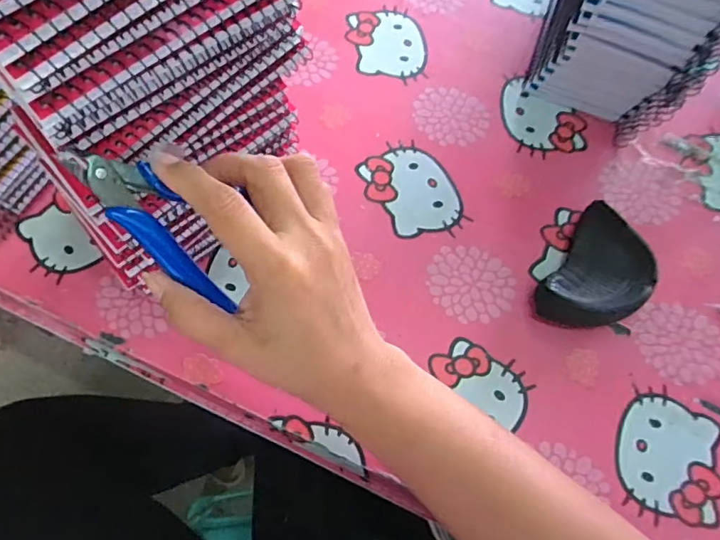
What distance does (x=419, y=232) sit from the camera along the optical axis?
43.4 cm

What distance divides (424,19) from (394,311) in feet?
0.980

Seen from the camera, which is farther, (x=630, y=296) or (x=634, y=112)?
(x=634, y=112)

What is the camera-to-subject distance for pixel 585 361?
40.4cm

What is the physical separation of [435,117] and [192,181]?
306 mm

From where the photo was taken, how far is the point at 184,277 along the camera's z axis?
0.248 m

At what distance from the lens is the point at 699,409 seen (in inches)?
16.00

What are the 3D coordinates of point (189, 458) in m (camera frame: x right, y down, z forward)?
(-0.218, 0.240, 0.664)

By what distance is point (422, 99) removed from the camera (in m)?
0.488

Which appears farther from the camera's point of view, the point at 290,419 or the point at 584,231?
the point at 584,231

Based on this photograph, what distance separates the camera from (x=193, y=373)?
0.370m

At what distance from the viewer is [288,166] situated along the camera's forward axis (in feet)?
0.809

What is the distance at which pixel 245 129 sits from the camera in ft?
1.020

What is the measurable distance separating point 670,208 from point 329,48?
328 millimetres

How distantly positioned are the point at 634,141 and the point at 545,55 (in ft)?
0.356

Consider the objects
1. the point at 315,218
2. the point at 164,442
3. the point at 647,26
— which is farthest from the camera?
the point at 164,442

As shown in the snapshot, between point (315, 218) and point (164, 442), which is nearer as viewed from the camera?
point (315, 218)

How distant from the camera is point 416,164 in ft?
1.497

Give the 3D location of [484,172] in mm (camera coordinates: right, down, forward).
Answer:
(103, -82, 462)

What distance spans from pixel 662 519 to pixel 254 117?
0.373 m

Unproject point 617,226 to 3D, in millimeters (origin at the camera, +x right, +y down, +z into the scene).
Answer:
(198, -33, 431)

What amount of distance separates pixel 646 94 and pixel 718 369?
22.3 cm

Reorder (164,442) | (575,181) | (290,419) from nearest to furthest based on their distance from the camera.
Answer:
(290,419), (575,181), (164,442)
